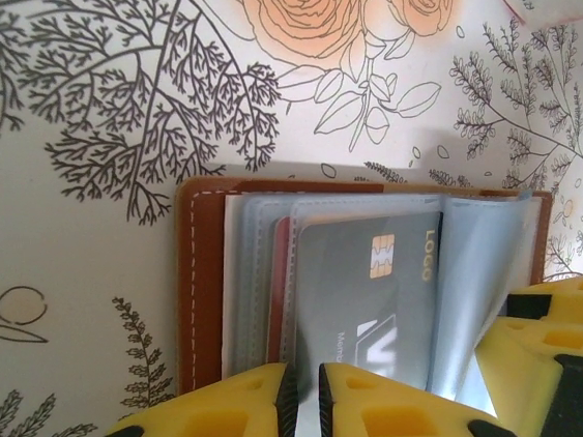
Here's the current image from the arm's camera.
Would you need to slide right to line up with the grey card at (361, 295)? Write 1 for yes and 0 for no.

1

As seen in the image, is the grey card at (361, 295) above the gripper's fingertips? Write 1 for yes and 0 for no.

1

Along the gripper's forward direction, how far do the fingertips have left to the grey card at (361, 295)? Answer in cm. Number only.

1.6

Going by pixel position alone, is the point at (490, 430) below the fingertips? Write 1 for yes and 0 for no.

1

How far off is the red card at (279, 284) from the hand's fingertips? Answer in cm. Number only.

2.4

